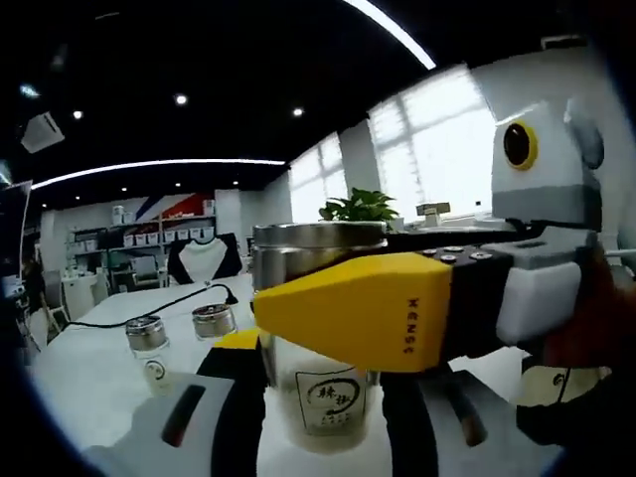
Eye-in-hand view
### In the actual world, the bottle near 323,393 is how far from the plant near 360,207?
0.92 meters.

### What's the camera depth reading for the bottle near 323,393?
0.08 meters.

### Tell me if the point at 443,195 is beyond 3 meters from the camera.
No.

